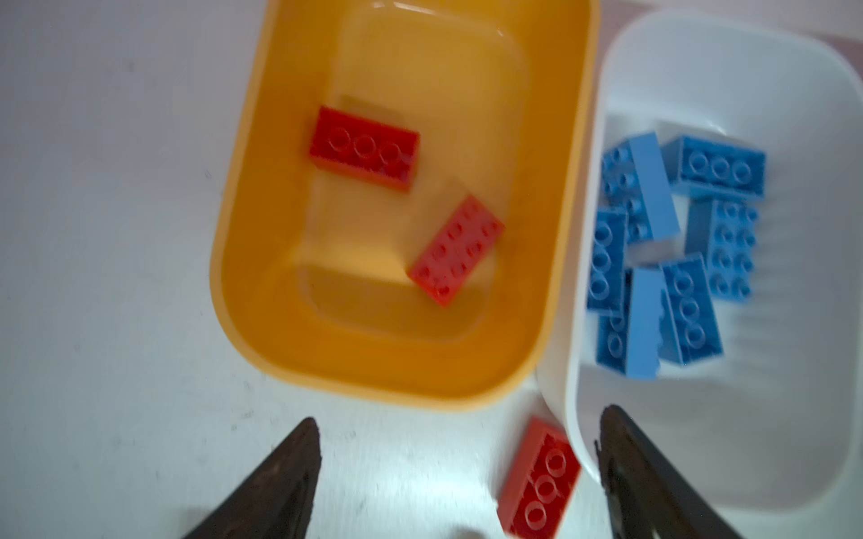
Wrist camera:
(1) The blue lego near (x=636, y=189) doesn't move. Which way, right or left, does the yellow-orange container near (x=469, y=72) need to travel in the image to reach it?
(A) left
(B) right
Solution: B
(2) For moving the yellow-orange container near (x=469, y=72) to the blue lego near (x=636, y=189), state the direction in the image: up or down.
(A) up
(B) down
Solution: B
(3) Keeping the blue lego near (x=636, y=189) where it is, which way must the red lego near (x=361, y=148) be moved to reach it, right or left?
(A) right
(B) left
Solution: A
